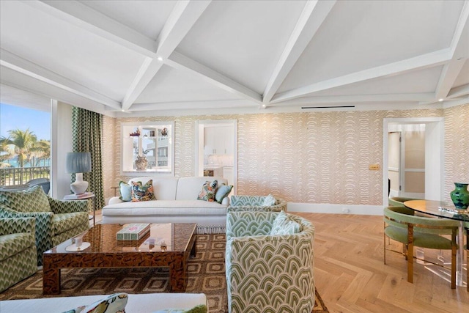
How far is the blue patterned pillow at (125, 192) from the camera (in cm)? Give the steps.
Endpoints: (123, 181), (125, 201)
True size ≈ 36.6 cm
Apparent size = √((125 - 123)² + (201 - 181)²) = 20 px
Focal length ≈ 220 px
Depth = focal length × true size / apparent size = 220 × 36.6 / 20 = 402.6 cm
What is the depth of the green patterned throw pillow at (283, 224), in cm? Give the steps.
Endpoints: (271, 228), (301, 228)
True size ≈ 27.0 cm
Apparent size = 301 - 271 = 30 px
Depth = focal length × true size / apparent size = 220 × 27.0 / 30 = 198.0 cm
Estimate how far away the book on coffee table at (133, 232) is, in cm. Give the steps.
Endpoints: (117, 232), (148, 231)
True size ≈ 34.2 cm
Apparent size = √((148 - 117)² + (232 - 231)²) = 31 px
Depth = focal length × true size / apparent size = 220 × 34.2 / 31 = 242.7 cm
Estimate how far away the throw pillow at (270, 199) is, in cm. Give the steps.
Endpoints: (262, 203), (276, 203)
True size ≈ 17.8 cm
Apparent size = 276 - 262 = 14 px
Depth = focal length × true size / apparent size = 220 × 17.8 / 14 = 279.7 cm
